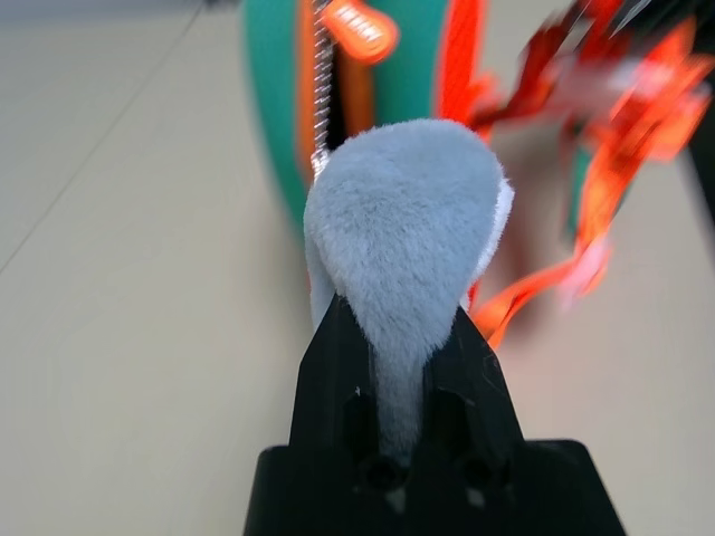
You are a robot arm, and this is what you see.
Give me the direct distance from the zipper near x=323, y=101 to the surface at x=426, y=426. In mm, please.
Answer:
128
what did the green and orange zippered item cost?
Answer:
can't tell from a photo
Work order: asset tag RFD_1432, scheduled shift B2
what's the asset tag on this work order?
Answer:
The asset tag is RFD_1432.
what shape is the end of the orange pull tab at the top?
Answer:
rounded
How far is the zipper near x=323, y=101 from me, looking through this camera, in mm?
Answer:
168
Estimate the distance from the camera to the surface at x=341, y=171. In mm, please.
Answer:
110
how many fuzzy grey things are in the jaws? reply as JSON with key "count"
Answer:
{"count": 1}
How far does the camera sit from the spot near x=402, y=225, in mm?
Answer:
101
